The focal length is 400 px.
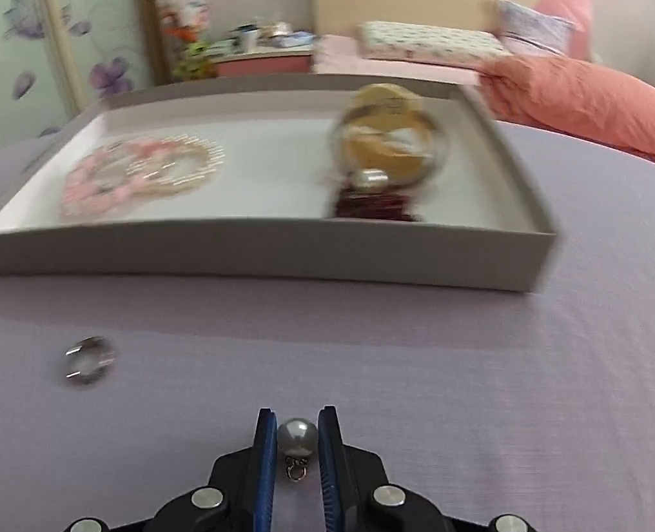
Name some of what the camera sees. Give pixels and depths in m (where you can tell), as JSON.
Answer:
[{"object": "glossy pearl pendant", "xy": [296, 436], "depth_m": 0.114}, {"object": "shiny metal ring", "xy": [89, 358]}, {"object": "matt grey card tray", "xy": [260, 253], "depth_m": 0.168}]

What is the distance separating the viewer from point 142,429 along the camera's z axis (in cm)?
12.5

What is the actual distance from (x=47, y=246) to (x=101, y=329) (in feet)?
0.194

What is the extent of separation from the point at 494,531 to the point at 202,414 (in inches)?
4.22

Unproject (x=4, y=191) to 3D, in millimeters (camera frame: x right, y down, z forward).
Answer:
(-224, -62, 209)

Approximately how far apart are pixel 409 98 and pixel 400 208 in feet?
0.343

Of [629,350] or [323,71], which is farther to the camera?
[323,71]

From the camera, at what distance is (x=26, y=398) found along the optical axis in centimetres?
13.0

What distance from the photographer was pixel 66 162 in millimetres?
274

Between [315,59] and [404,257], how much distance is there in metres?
1.627

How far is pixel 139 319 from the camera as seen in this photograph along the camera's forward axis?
0.163 metres

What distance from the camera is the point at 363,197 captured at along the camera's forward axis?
0.206 meters

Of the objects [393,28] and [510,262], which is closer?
[510,262]

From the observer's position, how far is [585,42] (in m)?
1.587

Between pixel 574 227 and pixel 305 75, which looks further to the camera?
pixel 305 75

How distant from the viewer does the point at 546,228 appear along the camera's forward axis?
0.161m

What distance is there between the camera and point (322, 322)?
0.162 metres

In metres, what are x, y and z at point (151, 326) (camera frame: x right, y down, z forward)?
(-0.076, 0.025, 0.160)
